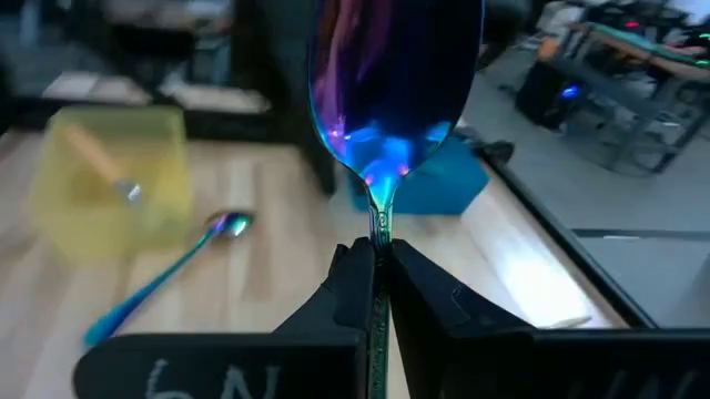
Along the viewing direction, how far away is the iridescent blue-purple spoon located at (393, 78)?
Its depth is about 10.2 cm.
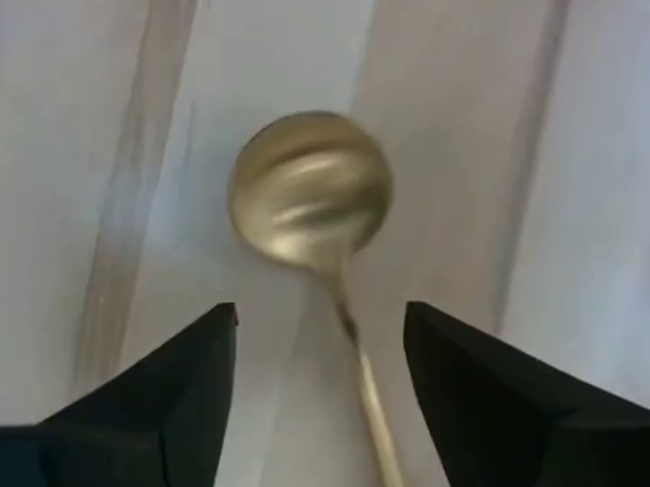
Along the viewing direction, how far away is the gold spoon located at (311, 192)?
Its depth is about 11.5 cm.
